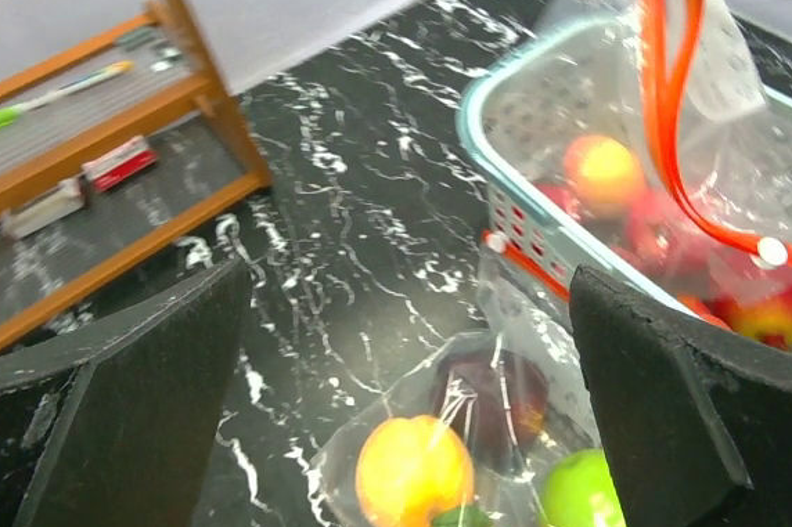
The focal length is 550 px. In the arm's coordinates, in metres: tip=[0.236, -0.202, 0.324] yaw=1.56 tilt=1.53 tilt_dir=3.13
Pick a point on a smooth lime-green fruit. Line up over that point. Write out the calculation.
Smooth lime-green fruit: pixel (580, 504)
Spot straight below the gripper: (437, 470)
Error right in the picture ~ 0.084 m
Error up in the picture ~ -0.021 m
Picture right, in the arm's axes = (cos(yaw), sin(yaw)) = (cos(1.56), sin(1.56)) = (0.011, 1.000)
Picture up, in the arm's axes = (-sin(yaw), cos(yaw)) = (-1.000, 0.011)
Move = error right * picture right + error up * picture up = 0.084 * (0.011, 1.000) + (-0.021) * (-1.000, 0.011) = (0.022, 0.084) m
Target = tip + move = (0.236, -0.202) + (0.022, 0.084) = (0.258, -0.118) m
Distance to move = sqrt(0.022**2 + 0.084**2) = 0.087 m
Lined up before the move (within 0.02 m)? 0.087 >= 0.02, so no
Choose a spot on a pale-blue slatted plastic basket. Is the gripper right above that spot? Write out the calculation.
Pale-blue slatted plastic basket: pixel (535, 100)
Spot straight below the gripper: (437, 470)
Error right in the picture ~ 0.087 m
Error up in the picture ~ 0.262 m
Picture right, in the arm's axes = (cos(yaw), sin(yaw)) = (cos(1.56), sin(1.56)) = (0.011, 1.000)
Picture up, in the arm's axes = (-sin(yaw), cos(yaw)) = (-1.000, 0.011)
Move = error right * picture right + error up * picture up = 0.087 * (0.011, 1.000) + 0.262 * (-1.000, 0.011) = (-0.261, 0.090) m
Target = tip + move = (0.236, -0.202) + (-0.261, 0.090) = (-0.025, -0.112) m
Distance to move = sqrt((-0.261)**2 + 0.090**2) = 0.276 m
Lined up (within 0.02 m)? 0.276 >= 0.02, so no
